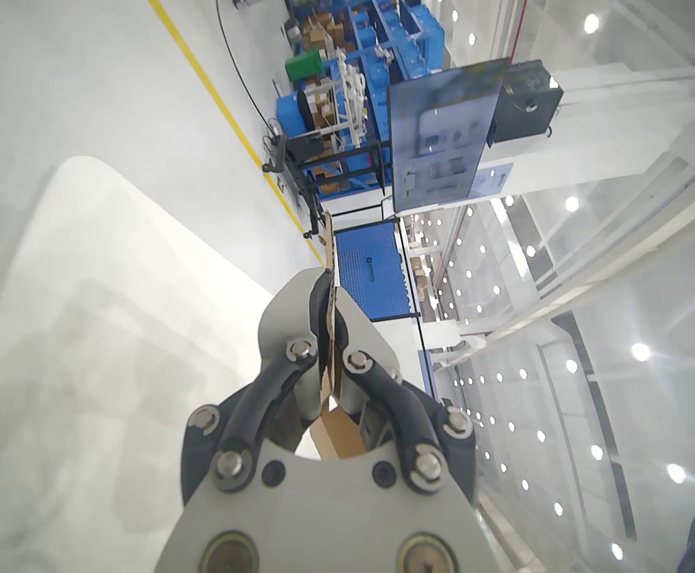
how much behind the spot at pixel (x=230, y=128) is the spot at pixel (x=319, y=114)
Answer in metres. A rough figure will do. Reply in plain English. It's 1.2 m deeper.
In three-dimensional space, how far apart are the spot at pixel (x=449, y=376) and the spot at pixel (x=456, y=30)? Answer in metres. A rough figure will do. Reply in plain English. That's roughly 7.7 m.
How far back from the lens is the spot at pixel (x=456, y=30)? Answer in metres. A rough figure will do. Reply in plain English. Looks like 4.6 m.
